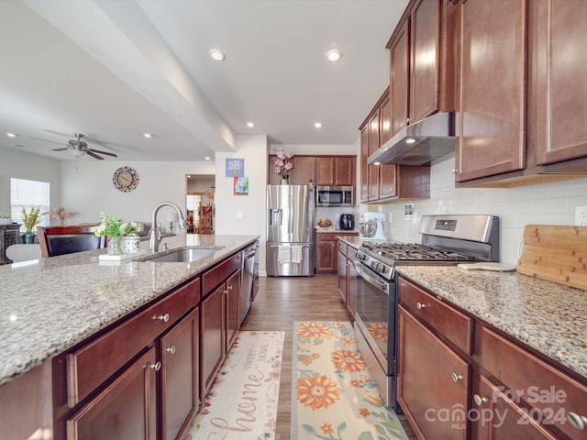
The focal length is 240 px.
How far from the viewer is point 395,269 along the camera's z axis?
134 centimetres

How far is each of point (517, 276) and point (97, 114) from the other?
16.2 feet

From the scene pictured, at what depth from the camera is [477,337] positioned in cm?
77

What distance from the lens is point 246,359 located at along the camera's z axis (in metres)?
1.90

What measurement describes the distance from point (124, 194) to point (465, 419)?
7.89m

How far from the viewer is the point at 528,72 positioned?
0.91 metres

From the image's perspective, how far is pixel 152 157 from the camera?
20.4 feet

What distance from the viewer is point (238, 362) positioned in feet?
6.14

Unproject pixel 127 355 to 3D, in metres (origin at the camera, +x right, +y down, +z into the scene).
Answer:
(-0.51, 0.42, 0.75)

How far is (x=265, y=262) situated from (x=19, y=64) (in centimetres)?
375

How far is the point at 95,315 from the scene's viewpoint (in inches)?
25.5

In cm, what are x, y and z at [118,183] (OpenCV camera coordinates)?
(-475, -99, 656)

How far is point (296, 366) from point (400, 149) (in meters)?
1.80

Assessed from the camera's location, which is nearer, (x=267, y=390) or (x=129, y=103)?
(x=267, y=390)

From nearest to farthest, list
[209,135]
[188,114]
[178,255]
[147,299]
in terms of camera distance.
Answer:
[147,299], [178,255], [188,114], [209,135]

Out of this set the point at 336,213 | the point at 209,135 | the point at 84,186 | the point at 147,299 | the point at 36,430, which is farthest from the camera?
the point at 84,186

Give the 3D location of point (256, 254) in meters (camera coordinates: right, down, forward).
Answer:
(-0.45, 0.42, 2.92)

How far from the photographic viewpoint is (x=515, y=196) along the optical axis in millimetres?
1331

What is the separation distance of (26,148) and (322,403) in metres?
7.66

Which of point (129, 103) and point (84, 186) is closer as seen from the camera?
point (129, 103)

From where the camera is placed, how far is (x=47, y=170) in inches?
242

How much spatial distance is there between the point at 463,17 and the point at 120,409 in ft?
7.29

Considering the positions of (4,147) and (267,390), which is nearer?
(267,390)
